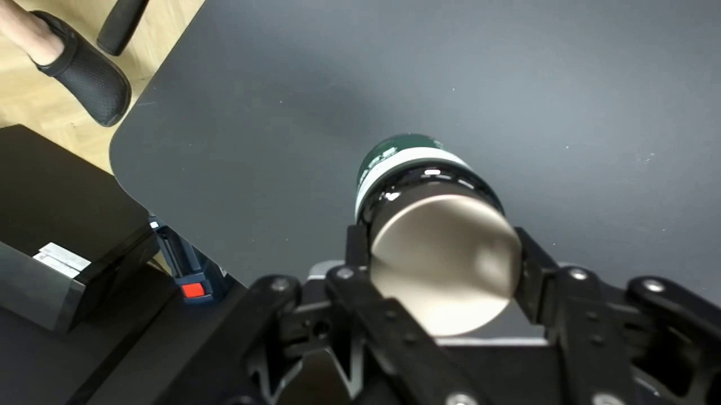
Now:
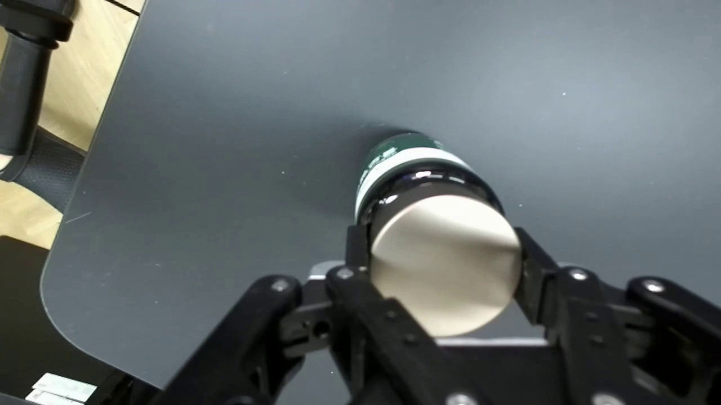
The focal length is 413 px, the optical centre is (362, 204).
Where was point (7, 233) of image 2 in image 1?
[23, 122]
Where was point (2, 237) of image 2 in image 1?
[17, 125]
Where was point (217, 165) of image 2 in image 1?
[242, 88]
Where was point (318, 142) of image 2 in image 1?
[307, 86]
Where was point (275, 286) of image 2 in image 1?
on the gripper
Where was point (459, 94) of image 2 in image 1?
[396, 75]
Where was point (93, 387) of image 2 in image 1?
[88, 262]
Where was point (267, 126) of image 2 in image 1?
[277, 70]
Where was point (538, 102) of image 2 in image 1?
[441, 90]
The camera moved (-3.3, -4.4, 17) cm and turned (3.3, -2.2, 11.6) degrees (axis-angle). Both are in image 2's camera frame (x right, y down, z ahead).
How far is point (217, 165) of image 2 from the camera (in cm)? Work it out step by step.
Same point in image 1: (242, 88)
Lens distortion: small
Without the rotation = (242, 88) rotated by (-3.3, 2.2, -11.6) degrees = (242, 138)
Disparity in y = 138 − 165 = -27 px
Pixels from centre = 138 − 204 = -66 px
Depth = (focal length × move down − pixels from centre × move ahead) / disparity = (413 × (-4.4) − (-66) × 17) / (-27) = (-1817.2 − (-1122)) / (-27) = -695.2 / (-27) = 25.7 cm
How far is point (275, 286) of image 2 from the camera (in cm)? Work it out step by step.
Same point in image 1: it moves with the camera, so can't triangulate
Estimated depth ≈ 11.3 cm
